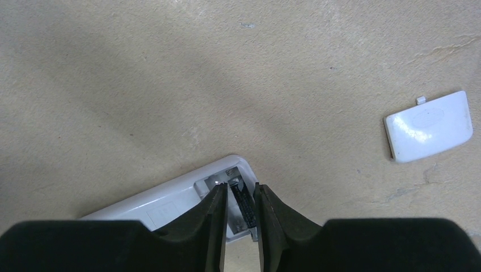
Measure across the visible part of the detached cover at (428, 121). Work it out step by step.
True span ≈ 3.7 cm
Edge pixels: (422, 97), (436, 153)
Span in the image = √((436 - 422)² + (153 - 97)²) = 58 px
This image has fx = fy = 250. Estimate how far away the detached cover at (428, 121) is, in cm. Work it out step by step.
Depth = focal length · true span / span in the image = 250 · 3.7 / 58 = 15.9 cm
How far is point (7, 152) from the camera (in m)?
0.16
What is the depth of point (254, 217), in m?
0.15
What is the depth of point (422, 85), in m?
0.15
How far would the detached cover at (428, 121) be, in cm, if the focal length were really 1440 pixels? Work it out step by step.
Depth = focal length · true span / span in the image = 1440 · 3.7 / 58 = 91.9 cm
